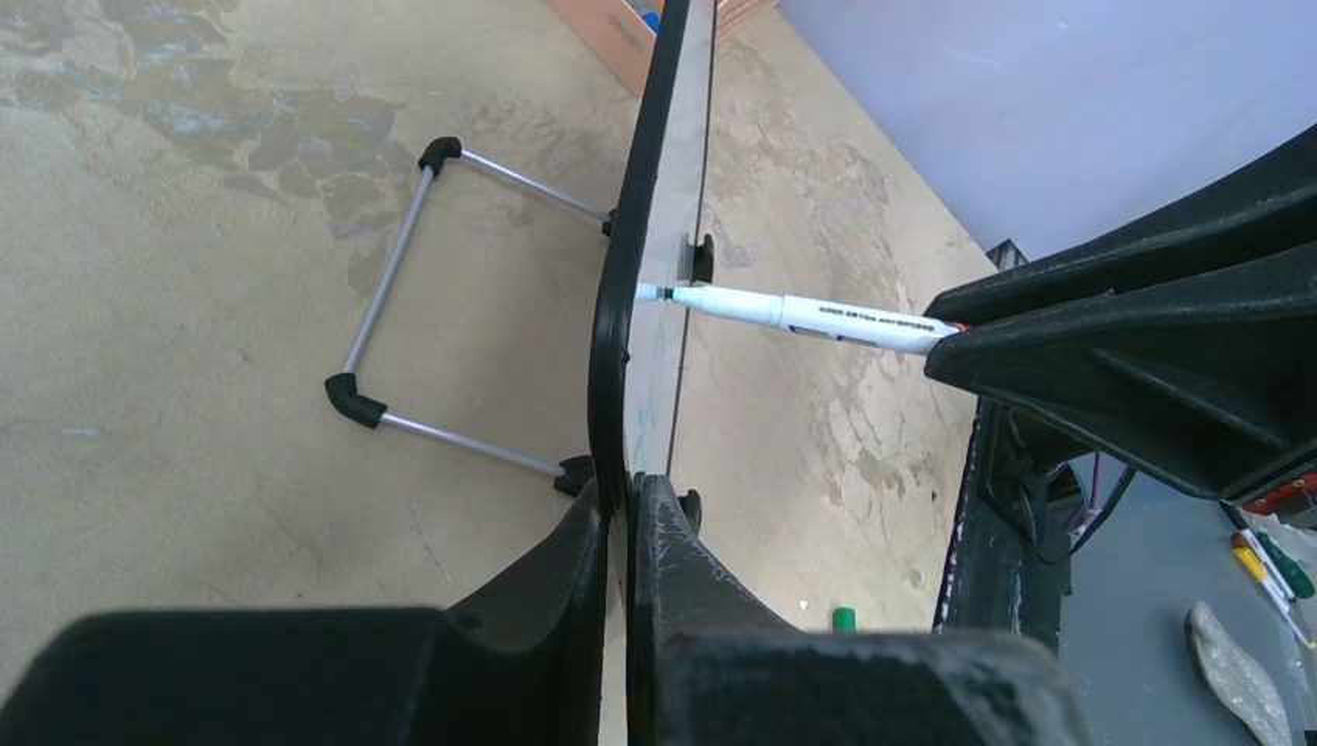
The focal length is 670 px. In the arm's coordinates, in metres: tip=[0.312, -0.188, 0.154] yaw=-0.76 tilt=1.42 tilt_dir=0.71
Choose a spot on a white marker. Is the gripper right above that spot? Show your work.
White marker: pixel (903, 333)
Going straight down, the gripper lands at: (438, 615)
Gap right in the picture ≈ 0.060 m
Gap up in the picture ≈ 0.046 m
Picture right, in the arm's axes = (cos(yaw), sin(yaw)) = (cos(-0.76), sin(-0.76)) = (0.725, -0.689)
Picture up, in the arm's axes = (-sin(yaw), cos(yaw)) = (0.689, 0.725)
Move = gap right × picture right + gap up × picture up = 0.060 × (0.725, -0.689) + 0.046 × (0.689, 0.725) = (0.075, -0.008) m
Goal = tip + move = (0.312, -0.188) + (0.075, -0.008) = (0.387, -0.196) m
Length of the move = √(0.075² + (-0.008)²) = 0.075 m
Lined up (within 0.02 m)? 0.075 ≥ 0.02, so no
